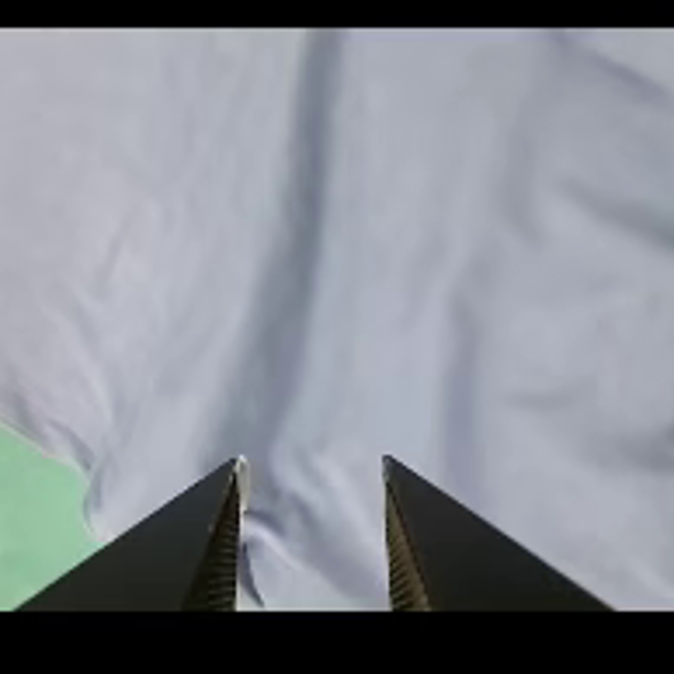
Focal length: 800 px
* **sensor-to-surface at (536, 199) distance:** 35.9 centimeters
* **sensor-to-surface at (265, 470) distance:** 40.4 centimeters
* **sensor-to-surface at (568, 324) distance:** 35.9 centimeters
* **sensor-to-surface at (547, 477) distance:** 36.7 centimeters
